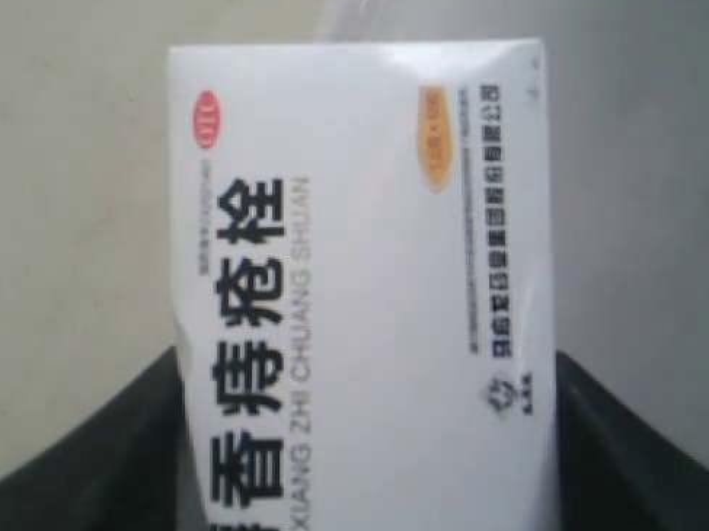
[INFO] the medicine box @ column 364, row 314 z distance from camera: 9.6 cm
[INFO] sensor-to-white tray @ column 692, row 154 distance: 17.2 cm
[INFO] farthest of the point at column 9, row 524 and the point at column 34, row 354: the point at column 34, row 354
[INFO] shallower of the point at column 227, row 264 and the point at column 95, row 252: the point at column 227, row 264
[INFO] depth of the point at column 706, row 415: 16.9 cm
